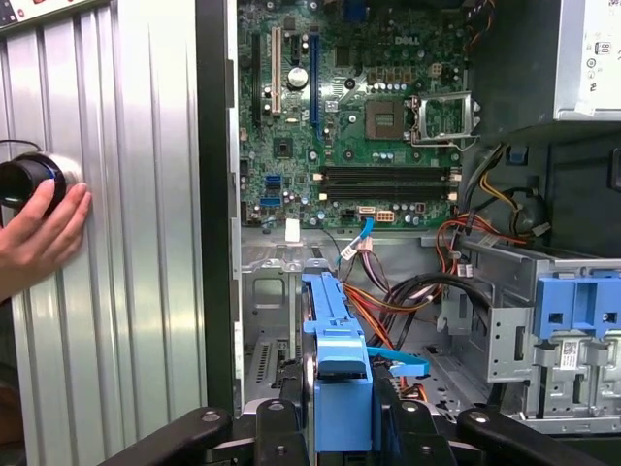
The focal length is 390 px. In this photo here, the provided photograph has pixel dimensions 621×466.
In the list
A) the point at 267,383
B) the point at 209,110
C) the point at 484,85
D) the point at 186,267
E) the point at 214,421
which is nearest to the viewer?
the point at 214,421

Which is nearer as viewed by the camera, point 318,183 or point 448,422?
point 448,422

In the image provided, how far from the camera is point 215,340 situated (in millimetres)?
274

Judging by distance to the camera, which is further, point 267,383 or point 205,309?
point 267,383

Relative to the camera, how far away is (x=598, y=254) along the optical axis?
0.355 metres

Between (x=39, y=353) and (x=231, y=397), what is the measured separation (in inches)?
12.15

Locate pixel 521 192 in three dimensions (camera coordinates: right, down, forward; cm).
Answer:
(24.4, -5.2, 44.0)

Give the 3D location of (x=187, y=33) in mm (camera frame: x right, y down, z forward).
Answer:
(-134, -222, 414)

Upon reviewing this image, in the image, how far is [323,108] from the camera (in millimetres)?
411

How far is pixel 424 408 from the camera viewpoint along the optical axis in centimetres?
10.8

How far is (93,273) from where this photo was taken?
17.37 inches

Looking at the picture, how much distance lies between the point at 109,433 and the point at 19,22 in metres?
0.474

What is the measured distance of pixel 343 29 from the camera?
0.403m

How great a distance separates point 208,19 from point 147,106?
20.6 cm

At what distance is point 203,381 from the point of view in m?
0.459

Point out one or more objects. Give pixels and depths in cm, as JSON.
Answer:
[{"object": "blue rail", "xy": [339, 368], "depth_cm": 13.0}]

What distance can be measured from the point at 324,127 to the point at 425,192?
13.1 centimetres

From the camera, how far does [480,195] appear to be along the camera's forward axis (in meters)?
0.437
